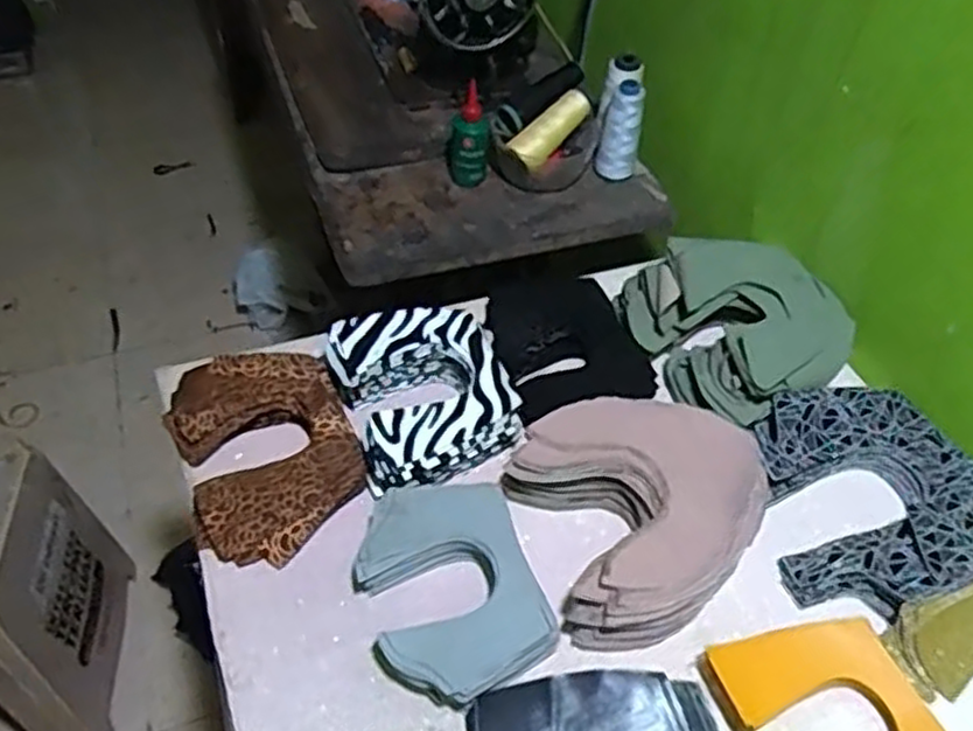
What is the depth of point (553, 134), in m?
0.926
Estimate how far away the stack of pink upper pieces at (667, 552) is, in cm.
64.5
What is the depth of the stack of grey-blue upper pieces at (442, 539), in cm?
60.0
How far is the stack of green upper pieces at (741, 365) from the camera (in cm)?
75.6
